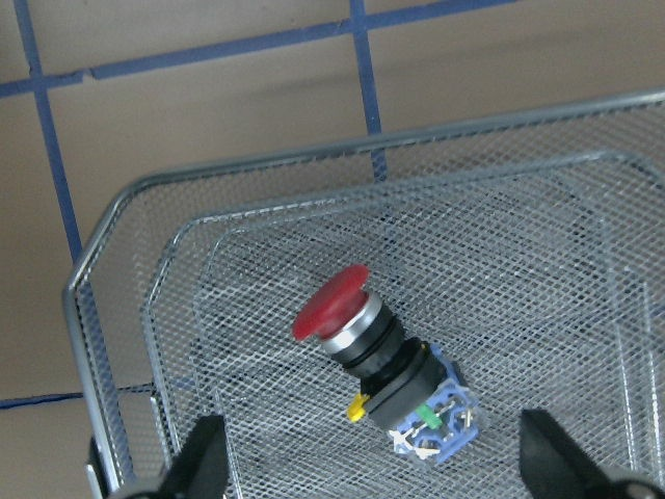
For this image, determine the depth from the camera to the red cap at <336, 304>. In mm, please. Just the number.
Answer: 223
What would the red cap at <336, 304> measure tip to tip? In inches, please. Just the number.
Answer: 1.8
